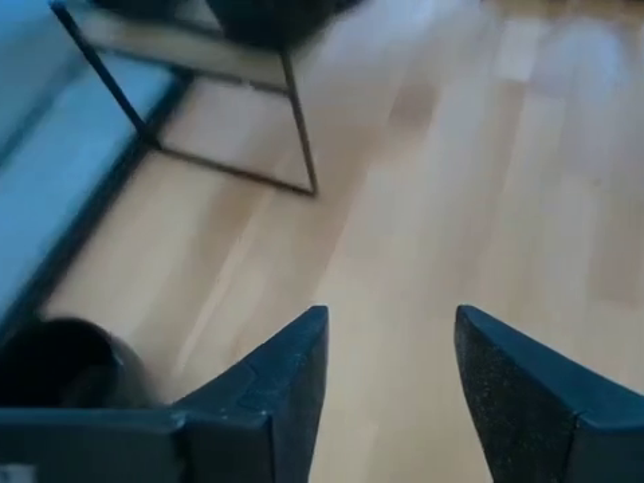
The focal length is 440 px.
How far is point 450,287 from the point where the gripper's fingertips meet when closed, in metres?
0.31

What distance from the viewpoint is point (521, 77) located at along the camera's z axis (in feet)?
1.66

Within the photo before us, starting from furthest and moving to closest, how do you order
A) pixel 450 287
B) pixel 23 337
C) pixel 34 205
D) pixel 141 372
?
pixel 34 205 > pixel 450 287 > pixel 141 372 > pixel 23 337

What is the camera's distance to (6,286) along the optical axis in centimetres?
43.8

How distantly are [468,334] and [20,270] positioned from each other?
483 millimetres

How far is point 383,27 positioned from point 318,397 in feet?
1.90

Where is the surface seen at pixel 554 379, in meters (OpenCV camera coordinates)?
(0.037, 0.022, 0.065)

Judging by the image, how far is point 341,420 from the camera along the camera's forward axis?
1.165 feet

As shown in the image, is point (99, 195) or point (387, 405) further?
point (99, 195)

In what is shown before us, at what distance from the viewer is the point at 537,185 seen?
1.430 ft

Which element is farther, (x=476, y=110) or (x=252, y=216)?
(x=476, y=110)

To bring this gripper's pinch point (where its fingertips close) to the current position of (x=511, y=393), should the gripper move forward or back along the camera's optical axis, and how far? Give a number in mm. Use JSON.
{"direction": "back", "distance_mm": 36}

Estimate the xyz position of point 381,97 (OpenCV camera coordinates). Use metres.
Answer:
(0.071, -0.171, 0.513)

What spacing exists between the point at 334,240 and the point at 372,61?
256 millimetres

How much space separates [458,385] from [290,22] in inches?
12.17

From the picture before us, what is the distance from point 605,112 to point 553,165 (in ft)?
0.34

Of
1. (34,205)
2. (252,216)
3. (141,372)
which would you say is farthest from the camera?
(34,205)

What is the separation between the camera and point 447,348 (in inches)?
14.65

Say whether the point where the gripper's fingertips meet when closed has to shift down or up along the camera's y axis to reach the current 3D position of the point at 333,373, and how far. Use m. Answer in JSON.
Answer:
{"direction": "down", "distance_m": 0.094}

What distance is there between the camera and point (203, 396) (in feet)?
0.21

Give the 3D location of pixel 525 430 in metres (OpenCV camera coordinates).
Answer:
(0.033, 0.031, 0.069)

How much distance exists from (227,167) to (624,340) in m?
0.42

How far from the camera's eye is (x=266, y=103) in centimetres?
52.6

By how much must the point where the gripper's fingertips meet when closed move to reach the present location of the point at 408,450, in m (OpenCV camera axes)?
(0.052, 0.146, 0.231)

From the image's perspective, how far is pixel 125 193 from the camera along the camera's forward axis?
1.590ft

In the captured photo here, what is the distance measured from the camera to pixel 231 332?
15.76 inches

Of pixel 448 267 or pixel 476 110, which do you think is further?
pixel 476 110
